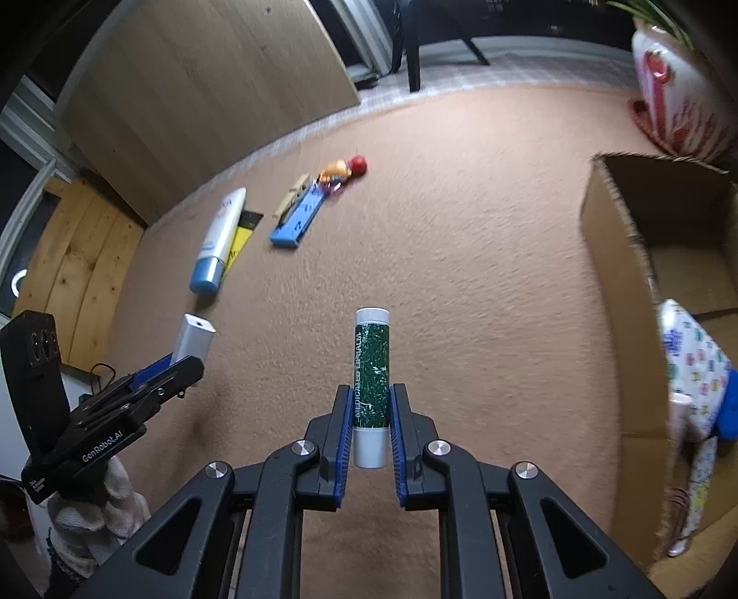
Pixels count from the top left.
1. Measuring horizontal pixel position from the image's left edge, is the yellow card at [240, 242] nearer to that edge than the green-and-white lip balm tube?
yes
2. If the yellow card at [240, 242] should be pushed away from the green-and-white lip balm tube, do the fingers go on its right or left side in the camera image?
right
3. If a loop walks image rows from top to bottom, which of the yellow card at [240, 242] or the green-and-white lip balm tube does it hit first?
the yellow card
